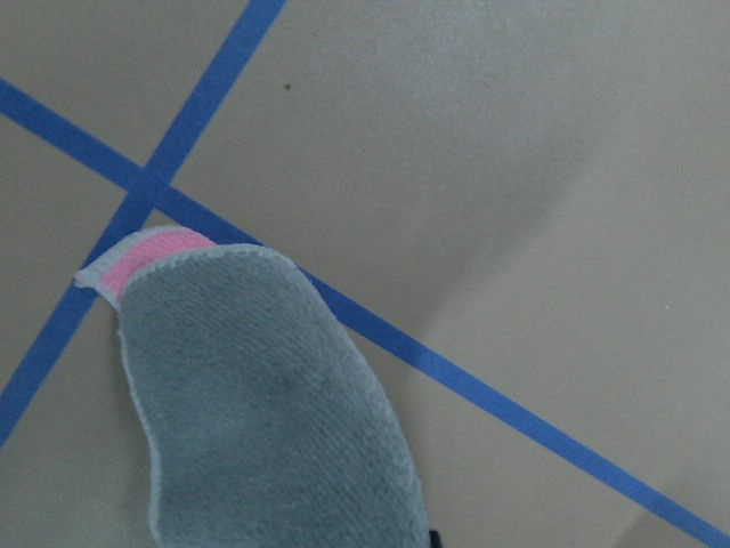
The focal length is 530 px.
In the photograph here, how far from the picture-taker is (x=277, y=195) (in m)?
0.192

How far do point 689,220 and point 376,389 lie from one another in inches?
6.04

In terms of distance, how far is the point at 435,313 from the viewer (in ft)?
0.695

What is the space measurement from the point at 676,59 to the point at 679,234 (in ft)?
0.229

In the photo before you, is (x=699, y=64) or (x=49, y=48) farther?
(x=699, y=64)

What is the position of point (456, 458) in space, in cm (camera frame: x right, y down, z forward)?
(3.9, 8.0, 22.8)

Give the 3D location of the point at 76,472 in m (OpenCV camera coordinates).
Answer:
(-0.112, 0.077, 0.203)

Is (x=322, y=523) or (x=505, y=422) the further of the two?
(x=505, y=422)

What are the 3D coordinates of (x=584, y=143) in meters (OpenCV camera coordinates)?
(0.085, -0.050, 0.206)

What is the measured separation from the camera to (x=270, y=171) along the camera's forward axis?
190 mm

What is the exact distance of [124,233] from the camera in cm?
18.7

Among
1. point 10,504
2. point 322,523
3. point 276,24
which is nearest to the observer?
point 322,523

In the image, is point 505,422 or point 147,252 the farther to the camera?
point 505,422

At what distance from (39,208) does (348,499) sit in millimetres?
141

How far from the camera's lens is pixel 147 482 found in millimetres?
208

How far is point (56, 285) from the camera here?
0.614 feet

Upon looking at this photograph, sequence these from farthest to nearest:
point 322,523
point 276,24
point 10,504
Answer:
point 10,504, point 276,24, point 322,523

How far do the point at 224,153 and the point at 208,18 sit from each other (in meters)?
0.044

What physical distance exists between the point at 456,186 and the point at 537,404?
0.334 ft

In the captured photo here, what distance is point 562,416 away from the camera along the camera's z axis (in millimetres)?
231

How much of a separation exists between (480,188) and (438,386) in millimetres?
82

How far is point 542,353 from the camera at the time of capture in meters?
0.223

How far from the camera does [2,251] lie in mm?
182
